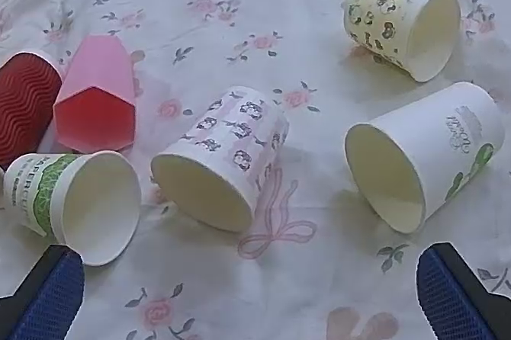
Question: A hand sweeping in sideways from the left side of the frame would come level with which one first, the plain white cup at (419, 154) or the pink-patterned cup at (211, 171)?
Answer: the pink-patterned cup

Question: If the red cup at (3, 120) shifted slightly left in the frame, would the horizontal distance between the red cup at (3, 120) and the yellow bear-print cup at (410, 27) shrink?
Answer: no

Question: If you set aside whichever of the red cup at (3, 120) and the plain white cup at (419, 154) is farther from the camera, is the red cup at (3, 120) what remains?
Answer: no

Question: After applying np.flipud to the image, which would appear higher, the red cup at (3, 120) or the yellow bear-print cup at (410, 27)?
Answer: the red cup

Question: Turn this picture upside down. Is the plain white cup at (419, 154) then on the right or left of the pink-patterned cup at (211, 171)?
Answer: left

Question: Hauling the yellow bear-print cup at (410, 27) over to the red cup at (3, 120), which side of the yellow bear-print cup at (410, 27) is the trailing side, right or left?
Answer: right

